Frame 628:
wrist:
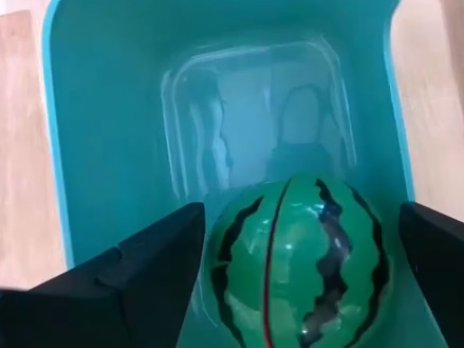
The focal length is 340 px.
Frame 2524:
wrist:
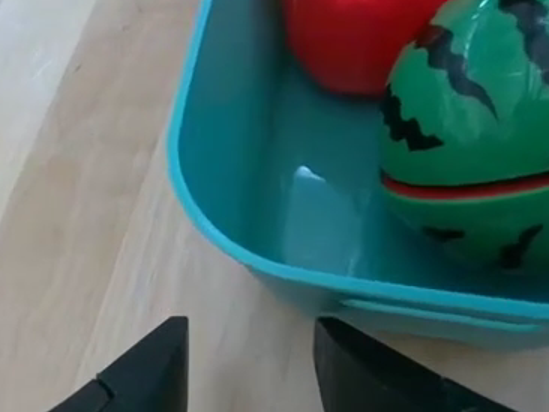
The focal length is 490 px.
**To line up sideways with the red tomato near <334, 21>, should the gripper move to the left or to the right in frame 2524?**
right

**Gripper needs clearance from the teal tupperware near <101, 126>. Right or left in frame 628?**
right

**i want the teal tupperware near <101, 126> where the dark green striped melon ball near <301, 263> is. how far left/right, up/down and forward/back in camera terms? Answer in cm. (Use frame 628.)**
6.6 centimeters right, 3.9 centimeters down, 2.6 centimeters back

